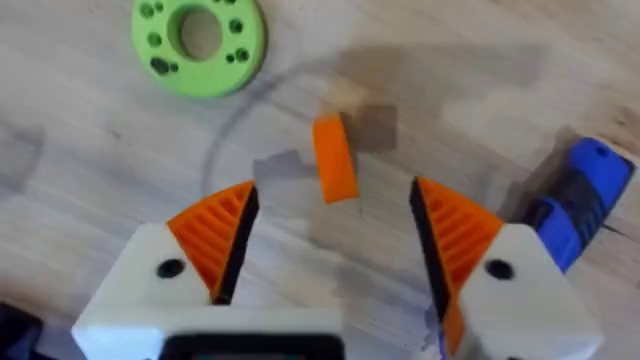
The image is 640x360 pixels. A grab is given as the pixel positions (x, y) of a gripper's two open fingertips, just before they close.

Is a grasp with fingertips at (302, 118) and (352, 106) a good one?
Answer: No

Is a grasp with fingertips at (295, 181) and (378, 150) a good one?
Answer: Yes

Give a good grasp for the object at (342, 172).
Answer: [[301, 163], [366, 146]]

